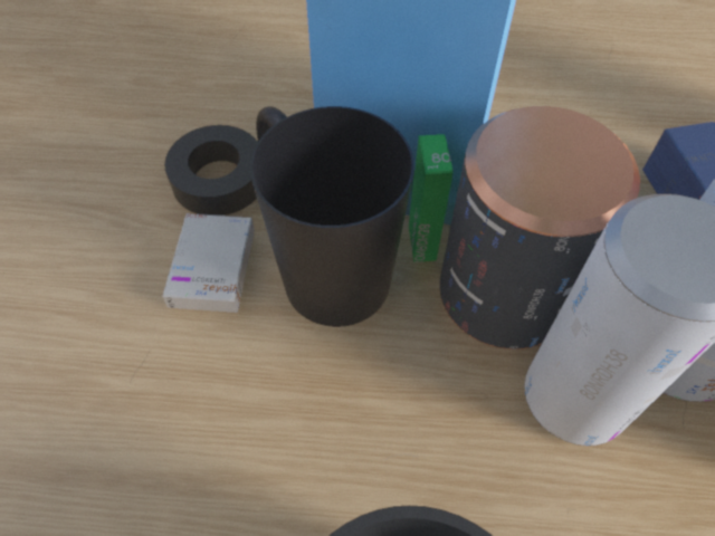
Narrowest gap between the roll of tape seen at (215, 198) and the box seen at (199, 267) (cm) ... 0.9
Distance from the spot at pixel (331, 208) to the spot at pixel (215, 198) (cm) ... 7.2
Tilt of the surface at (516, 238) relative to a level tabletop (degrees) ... 90
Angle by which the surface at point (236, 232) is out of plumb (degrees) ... 90
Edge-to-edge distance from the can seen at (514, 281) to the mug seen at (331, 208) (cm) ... 2.2
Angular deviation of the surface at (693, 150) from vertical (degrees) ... 90
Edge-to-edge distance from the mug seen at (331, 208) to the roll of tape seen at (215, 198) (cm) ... 1.7
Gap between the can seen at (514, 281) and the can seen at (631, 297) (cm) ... 0.5
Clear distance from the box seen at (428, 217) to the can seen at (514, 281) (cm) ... 0.6
